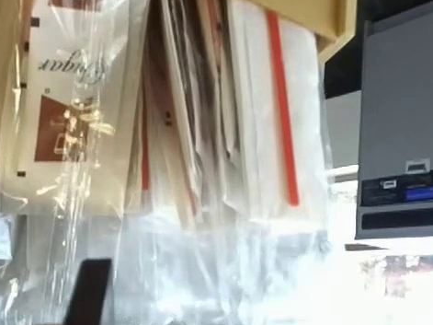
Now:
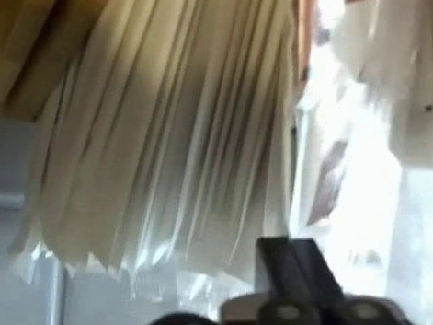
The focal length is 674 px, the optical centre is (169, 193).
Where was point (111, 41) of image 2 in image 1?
out of view
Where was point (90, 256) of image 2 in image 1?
out of view
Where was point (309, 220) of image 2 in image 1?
[38, 236]
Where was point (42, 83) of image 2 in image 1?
out of view
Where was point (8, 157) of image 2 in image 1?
out of view
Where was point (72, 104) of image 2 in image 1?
out of view
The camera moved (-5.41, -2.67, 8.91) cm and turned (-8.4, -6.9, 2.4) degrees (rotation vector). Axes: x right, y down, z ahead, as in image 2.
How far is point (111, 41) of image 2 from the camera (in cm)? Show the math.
In image 1: out of view, so can't triangulate
Estimated depth ~ 18.0 cm
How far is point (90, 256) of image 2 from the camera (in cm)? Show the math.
In image 1: out of view, so can't triangulate
Estimated depth ~ 20.4 cm
